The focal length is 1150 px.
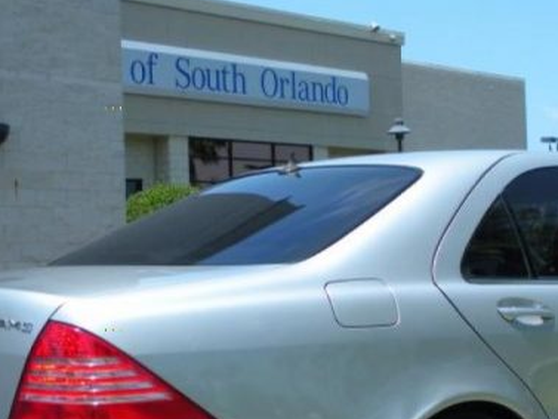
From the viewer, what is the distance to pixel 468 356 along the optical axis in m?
3.60

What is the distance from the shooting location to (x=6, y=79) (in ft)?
59.0

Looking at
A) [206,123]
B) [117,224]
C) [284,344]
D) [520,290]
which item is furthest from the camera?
[206,123]

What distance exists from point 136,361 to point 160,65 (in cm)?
2296

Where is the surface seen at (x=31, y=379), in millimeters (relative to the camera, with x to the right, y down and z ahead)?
(-670, 465, 3212)

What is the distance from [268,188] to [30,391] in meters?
1.47

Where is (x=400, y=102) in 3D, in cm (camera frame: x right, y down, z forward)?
(331, -291, 3142)

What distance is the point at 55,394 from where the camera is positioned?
315 cm

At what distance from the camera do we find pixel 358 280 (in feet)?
11.6

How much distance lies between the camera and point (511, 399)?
3.65 metres

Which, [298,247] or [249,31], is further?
[249,31]

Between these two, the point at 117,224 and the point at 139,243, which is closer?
the point at 139,243

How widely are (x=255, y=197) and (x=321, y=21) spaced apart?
82.3ft

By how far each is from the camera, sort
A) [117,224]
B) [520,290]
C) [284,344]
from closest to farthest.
[284,344] < [520,290] < [117,224]

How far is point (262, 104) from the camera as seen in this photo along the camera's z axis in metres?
27.8

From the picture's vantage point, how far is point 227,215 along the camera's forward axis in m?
4.22

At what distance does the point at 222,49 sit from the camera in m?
27.1

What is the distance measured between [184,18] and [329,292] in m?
23.5

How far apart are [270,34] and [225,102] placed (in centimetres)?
223

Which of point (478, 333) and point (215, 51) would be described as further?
point (215, 51)

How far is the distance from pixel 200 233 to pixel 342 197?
51 cm

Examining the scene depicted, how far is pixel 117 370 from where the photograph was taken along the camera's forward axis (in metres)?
3.12

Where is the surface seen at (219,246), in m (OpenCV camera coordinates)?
(-0.19, 0.12, 3.87)
